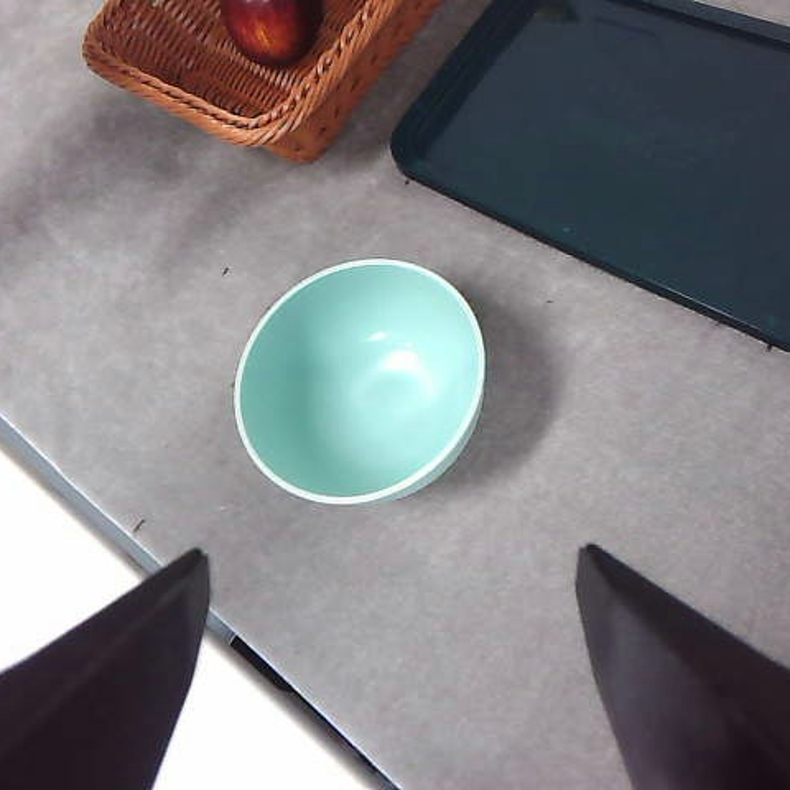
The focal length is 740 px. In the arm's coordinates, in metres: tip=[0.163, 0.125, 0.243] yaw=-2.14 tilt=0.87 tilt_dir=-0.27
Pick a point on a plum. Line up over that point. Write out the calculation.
Plum: at (269, 27)
Spot straight below the gripper: (565, 683)
Offset right in the image ≈ -0.138 m
Offset up in the image ≈ 0.381 m
Image right, in the arm's axes = (cos(yaw), sin(yaw)) = (cos(-2.14), sin(-2.14)) = (-0.539, -0.842)
Image up, in the arm's axes = (-sin(yaw), cos(yaw)) = (0.842, -0.539)
Move = offset right · image right + offset up · image up = -0.138 · (-0.539, -0.842) + 0.381 · (0.842, -0.539) = (0.395, -0.089) m
New position = tip + move = (0.163, 0.125) + (0.395, -0.089) = (0.558, 0.036) m
Length of the move = √(0.395² + (-0.089)²) = 0.405 m
Lined up before the move (within 0.02 m)? 0.405 ≥ 0.02, so no
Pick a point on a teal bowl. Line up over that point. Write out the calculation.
Teal bowl: at (361, 379)
Spot straight below the gripper: (565, 683)
Offset right in the image ≈ -0.088 m
Offset up in the image ≈ 0.148 m
Image right, in the arm's axes = (cos(yaw), sin(yaw)) = (cos(-2.14), sin(-2.14)) = (-0.539, -0.842)
Image up, in the arm's axes = (-sin(yaw), cos(yaw)) = (0.842, -0.539)
Move = offset right · image right + offset up · image up = -0.088 · (-0.539, -0.842) + 0.148 · (0.842, -0.539) = (0.172, -0.006) m
New position = tip + move = (0.163, 0.125) + (0.172, -0.006) = (0.335, 0.119) m
Length of the move = √(0.172² + (-0.006)²) = 0.172 m
Lined up before the move (within 0.02 m)? 0.172 ≥ 0.02, so no
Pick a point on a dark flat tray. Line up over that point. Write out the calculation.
Dark flat tray: at (673, 150)
Spot straight below the gripper: (565, 683)
Offset right in the image ≈ 0.082 m
Offset up in the image ≈ 0.256 m
Image right, in the arm's axes = (cos(yaw), sin(yaw)) = (cos(-2.14), sin(-2.14)) = (-0.539, -0.842)
Image up, in the arm's axes = (-sin(yaw), cos(yaw)) = (0.842, -0.539)
Move = offset right · image right + offset up · image up = 0.082 · (-0.539, -0.842) + 0.256 · (0.842, -0.539) = (0.171, -0.207) m
New position = tip + move = (0.163, 0.125) + (0.171, -0.207) = (0.334, -0.082) m
Length of the move = √(0.171² + (-0.207)²) = 0.268 m
Lined up before the move (within 0.02 m)? 0.268 ≥ 0.02, so no
